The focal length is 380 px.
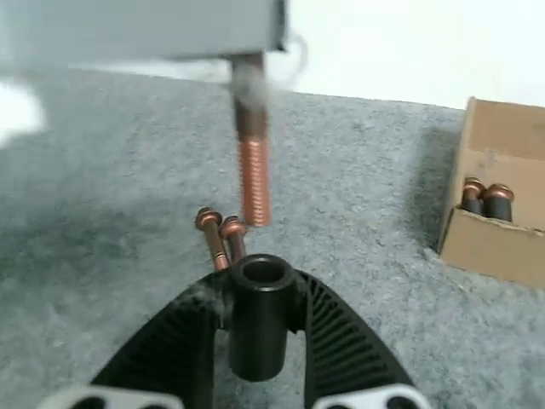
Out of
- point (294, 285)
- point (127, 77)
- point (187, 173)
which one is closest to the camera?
point (294, 285)

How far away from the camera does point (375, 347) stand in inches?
3.56

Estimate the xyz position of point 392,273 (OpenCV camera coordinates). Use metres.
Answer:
(0.073, 0.046, 0.259)

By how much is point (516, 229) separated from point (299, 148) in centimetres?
21.6

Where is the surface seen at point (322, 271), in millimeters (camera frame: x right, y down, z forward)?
(27, 45, 260)

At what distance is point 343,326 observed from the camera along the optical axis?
0.322ft

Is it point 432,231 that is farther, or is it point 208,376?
point 432,231

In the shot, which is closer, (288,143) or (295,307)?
(295,307)

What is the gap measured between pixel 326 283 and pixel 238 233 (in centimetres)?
7.1

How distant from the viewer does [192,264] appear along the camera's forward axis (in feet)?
0.874

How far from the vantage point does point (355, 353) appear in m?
0.089

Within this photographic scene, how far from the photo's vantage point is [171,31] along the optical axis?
0.097 meters

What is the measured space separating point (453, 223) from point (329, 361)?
0.183 m

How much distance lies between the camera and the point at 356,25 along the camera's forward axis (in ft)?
1.384

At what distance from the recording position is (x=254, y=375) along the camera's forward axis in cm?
11.9

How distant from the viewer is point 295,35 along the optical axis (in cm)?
44.8

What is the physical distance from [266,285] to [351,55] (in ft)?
1.299

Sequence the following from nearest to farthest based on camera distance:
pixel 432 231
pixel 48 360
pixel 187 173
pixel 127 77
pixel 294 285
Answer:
pixel 294 285, pixel 48 360, pixel 432 231, pixel 187 173, pixel 127 77

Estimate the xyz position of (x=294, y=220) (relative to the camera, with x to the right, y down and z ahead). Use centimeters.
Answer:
(0.9, 1.2, 30.2)

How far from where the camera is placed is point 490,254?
0.244 meters

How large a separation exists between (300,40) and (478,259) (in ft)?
1.054

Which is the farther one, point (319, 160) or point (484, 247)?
point (319, 160)

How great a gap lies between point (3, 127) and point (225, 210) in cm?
30.9
